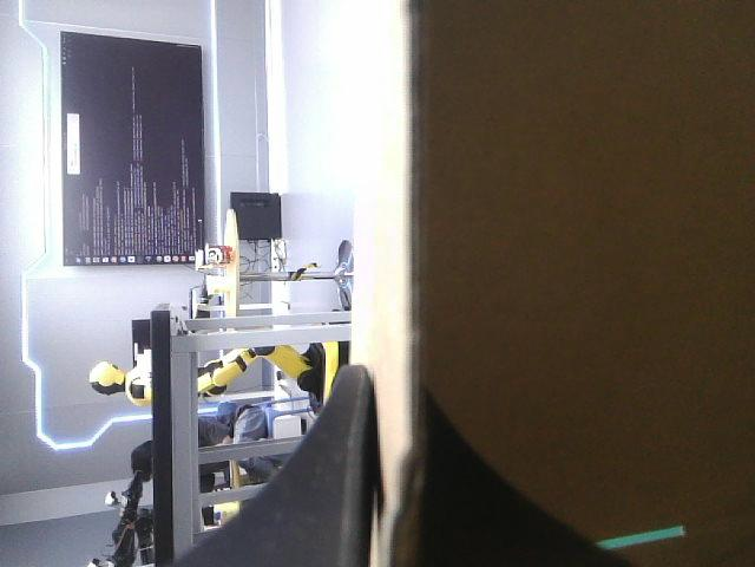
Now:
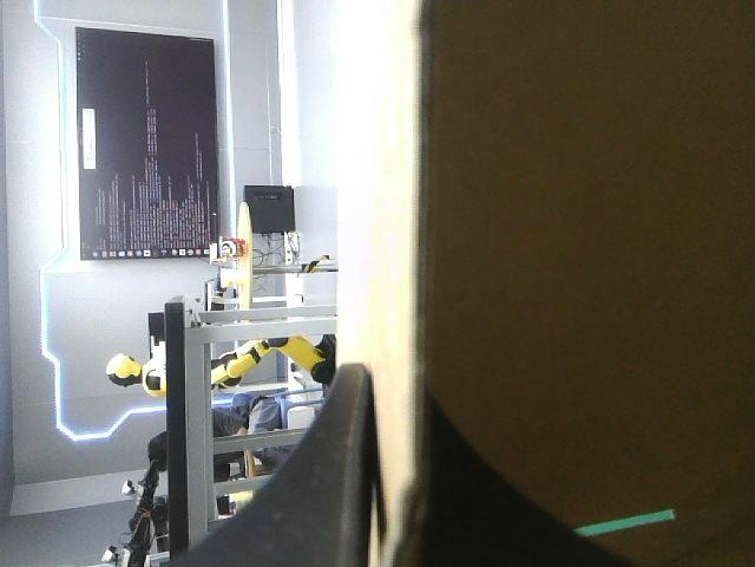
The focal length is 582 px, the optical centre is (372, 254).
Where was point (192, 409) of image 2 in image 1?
[179, 417]
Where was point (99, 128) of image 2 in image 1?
[84, 133]
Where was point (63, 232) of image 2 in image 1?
[45, 238]
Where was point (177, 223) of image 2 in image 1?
[162, 230]
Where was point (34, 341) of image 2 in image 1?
[15, 349]
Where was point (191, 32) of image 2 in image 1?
[179, 38]
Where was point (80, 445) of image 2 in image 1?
[61, 455]
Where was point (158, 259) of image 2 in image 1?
[143, 265]
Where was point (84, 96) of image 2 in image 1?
[69, 101]
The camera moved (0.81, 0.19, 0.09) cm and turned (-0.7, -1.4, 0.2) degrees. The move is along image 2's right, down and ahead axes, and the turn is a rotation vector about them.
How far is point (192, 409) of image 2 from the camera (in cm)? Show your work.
Match in image 1: (179, 417)
Lens distortion: small
With the camera's turn undone = (179, 417) rotated by (0.7, 1.4, -0.2) degrees = (196, 409)
Shift in x = 196 - 192 = 4 px, too small to triangulate
Estimated depth: about 152.8 cm
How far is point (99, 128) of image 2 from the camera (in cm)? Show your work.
Match in image 1: (84, 133)
Lens distortion: small
With the camera's turn undone = (84, 133) rotated by (0.7, 1.4, -0.2) degrees = (100, 128)
Shift in x = 100 - 99 = 1 px, too small to triangulate
Estimated depth: about 455.0 cm
